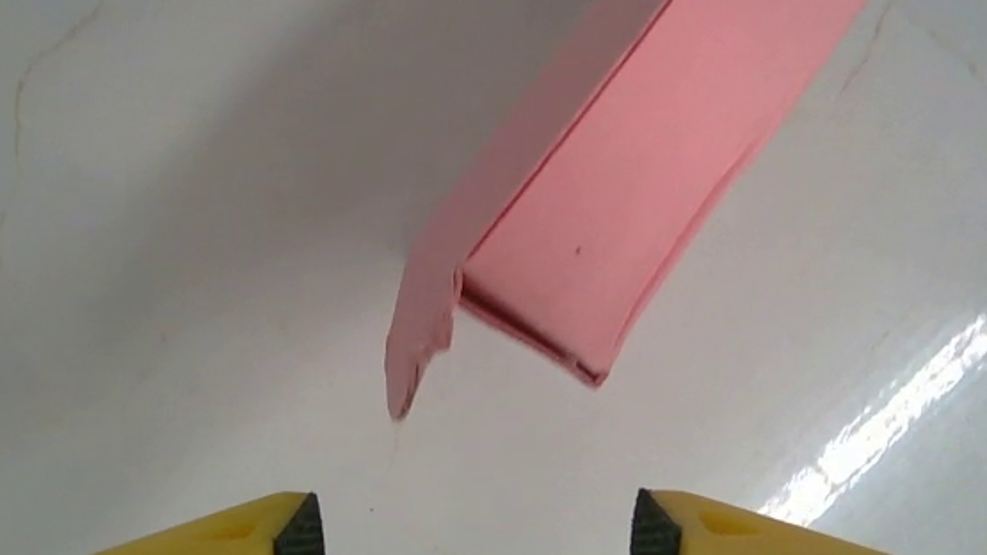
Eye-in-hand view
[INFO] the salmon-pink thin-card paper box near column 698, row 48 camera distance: 0.131 meters
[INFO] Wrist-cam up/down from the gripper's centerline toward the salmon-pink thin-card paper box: up
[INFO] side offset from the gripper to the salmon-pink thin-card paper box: 0.042 meters to the right
